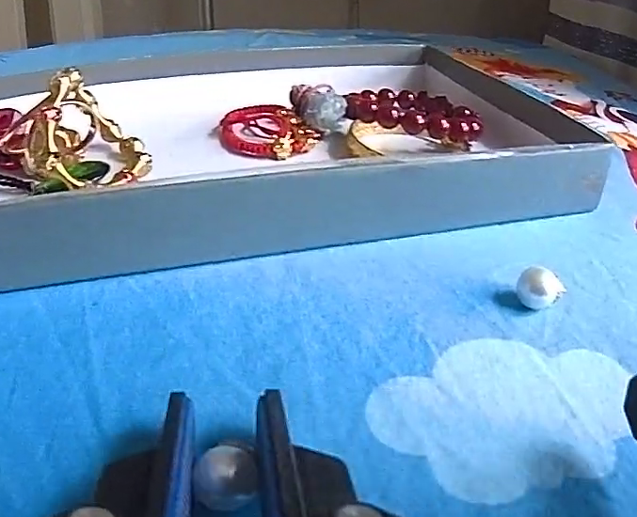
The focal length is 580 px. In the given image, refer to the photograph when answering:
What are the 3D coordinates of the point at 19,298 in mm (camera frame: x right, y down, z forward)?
(-94, 13, 167)

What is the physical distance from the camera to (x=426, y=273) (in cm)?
19.3

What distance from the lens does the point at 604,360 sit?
160mm

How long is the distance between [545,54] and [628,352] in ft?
1.674

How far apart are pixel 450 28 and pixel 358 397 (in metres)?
0.848

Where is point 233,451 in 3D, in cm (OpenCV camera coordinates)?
(-1.6, 3.9, 11.2)

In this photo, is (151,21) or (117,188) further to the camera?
(151,21)

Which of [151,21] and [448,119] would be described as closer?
[448,119]

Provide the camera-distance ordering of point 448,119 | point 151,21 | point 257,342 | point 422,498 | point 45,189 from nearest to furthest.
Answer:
point 422,498, point 257,342, point 45,189, point 448,119, point 151,21

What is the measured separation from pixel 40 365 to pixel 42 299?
1.20 inches

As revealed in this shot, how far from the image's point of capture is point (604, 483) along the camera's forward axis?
122 millimetres

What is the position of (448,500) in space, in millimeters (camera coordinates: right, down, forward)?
(30, 52, 118)

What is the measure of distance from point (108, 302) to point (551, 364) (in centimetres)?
13.4

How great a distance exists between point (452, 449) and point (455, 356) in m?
0.034

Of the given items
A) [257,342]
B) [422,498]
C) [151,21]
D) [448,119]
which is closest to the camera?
[422,498]

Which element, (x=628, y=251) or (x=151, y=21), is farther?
(x=151, y=21)

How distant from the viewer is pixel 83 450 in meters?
0.121

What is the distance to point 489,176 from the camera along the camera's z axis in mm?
208

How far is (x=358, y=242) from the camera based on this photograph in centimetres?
20.6

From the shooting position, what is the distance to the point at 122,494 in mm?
80

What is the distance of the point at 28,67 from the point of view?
40.3 centimetres

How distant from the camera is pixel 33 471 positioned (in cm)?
11.3
